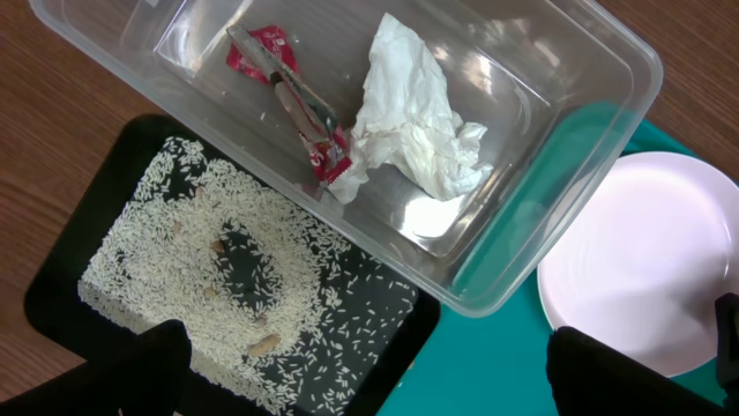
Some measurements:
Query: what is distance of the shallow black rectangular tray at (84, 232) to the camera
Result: 11.7 inches.
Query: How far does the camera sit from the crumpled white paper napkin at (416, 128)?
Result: 10.4 inches.
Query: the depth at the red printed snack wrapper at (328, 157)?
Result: 10.8 inches.
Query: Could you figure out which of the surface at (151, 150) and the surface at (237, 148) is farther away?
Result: The surface at (151, 150).
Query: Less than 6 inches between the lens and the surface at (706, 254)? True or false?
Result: False.
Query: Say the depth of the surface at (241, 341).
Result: 12.5 inches.
